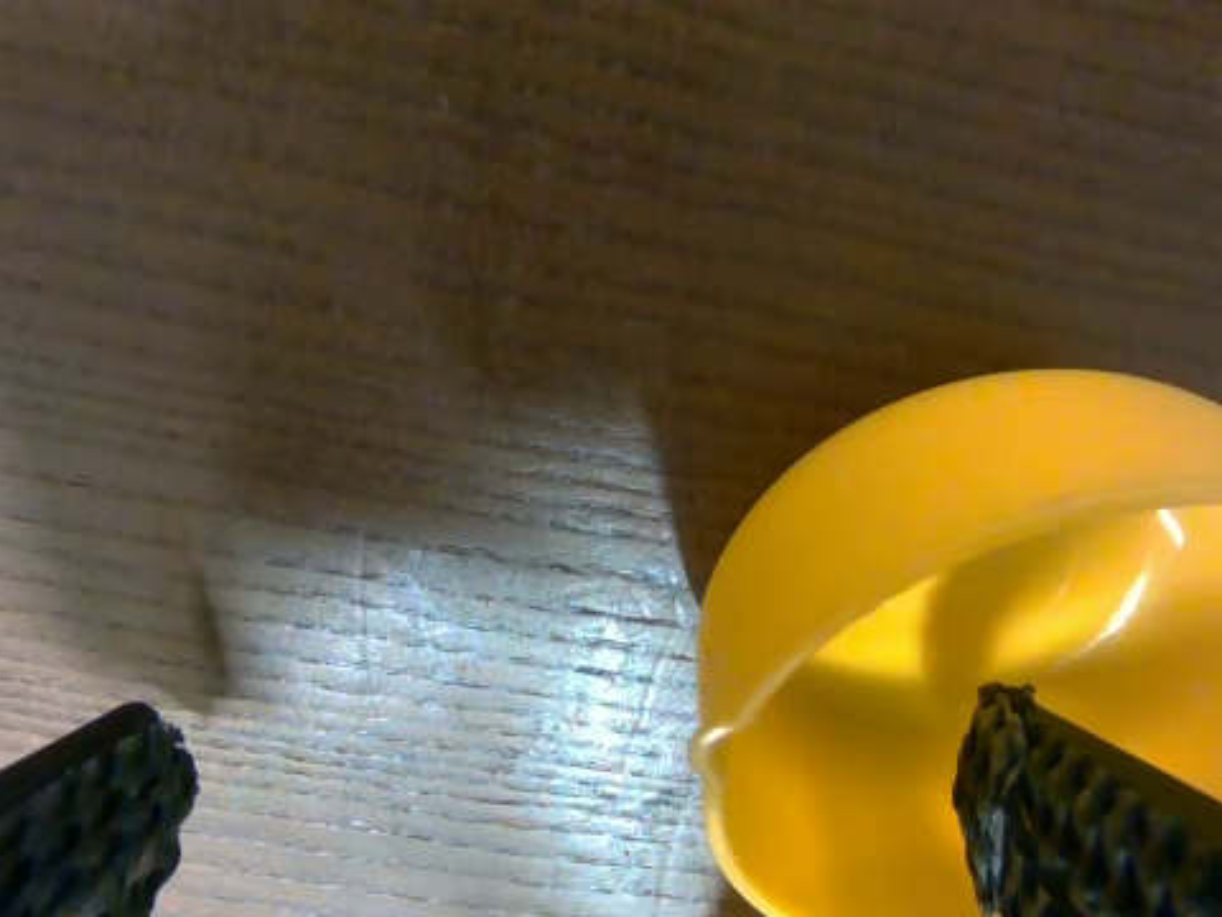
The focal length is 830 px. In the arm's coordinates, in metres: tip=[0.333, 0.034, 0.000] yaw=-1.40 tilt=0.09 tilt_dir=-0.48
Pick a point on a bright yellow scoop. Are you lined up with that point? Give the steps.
Bright yellow scoop: pixel (1195, 612)
Where the gripper would land: (565, 697)
Offset right in the image: about 0.067 m
Offset up in the image: about 0.020 m
Image right, in the arm's axes = (cos(yaw), sin(yaw)) = (cos(-1.40), sin(-1.40)) = (0.170, -0.985)
Image up, in the arm's axes = (-sin(yaw), cos(yaw)) = (0.985, 0.170)
Move = offset right * image right + offset up * image up = 0.067 * (0.170, -0.985) + 0.020 * (0.985, 0.170) = (0.031, -0.063) m
New position = tip + move = (0.333, 0.034) + (0.031, -0.063) = (0.364, -0.029) m
Length of the move = sqrt(0.031^2 + (-0.063)^2) = 0.070 m
Lined up (within 0.02 m)? 0.070 >= 0.02, so no
